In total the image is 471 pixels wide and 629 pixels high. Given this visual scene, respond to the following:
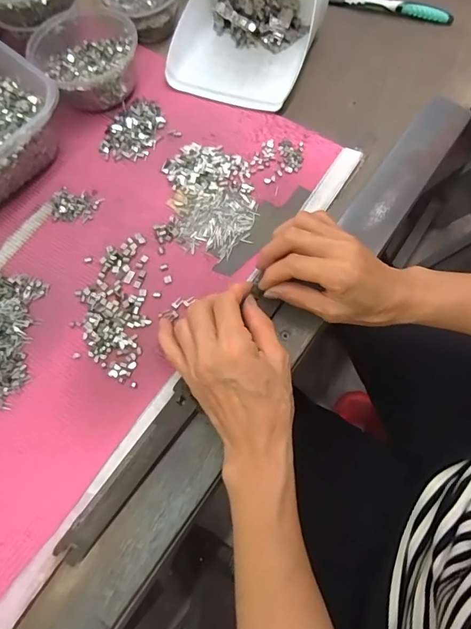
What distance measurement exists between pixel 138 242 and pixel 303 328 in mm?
177

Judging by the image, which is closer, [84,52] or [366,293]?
[366,293]

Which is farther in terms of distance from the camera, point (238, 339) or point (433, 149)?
point (433, 149)

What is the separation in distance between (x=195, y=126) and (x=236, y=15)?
6.43 inches

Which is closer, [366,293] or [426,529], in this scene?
[366,293]

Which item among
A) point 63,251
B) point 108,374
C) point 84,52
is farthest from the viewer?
point 84,52

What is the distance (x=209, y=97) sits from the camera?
0.462 meters

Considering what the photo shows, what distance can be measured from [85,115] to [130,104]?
53 millimetres

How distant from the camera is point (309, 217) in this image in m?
0.351

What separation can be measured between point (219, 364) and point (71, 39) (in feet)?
1.412

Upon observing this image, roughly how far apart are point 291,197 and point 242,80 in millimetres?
167

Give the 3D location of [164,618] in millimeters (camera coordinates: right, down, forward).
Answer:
(-136, 579, 883)

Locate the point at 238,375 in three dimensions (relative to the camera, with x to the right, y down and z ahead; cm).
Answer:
(0.3, 4.2, 30.3)

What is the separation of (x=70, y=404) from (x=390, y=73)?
49.2 centimetres

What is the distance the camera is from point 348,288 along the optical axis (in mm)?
325

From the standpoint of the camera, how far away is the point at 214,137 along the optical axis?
443 mm

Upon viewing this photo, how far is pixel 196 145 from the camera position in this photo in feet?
1.426

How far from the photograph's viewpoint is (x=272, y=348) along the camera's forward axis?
33.3 centimetres

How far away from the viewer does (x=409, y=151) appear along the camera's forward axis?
1.383ft

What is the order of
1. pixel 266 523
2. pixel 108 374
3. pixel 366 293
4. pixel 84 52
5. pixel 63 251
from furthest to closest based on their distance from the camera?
pixel 84 52 → pixel 63 251 → pixel 108 374 → pixel 366 293 → pixel 266 523

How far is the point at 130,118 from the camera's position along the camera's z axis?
17.63 inches

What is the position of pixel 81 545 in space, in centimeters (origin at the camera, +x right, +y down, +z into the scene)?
(-11.5, 17.1, 33.9)

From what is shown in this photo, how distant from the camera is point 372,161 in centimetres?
42.9
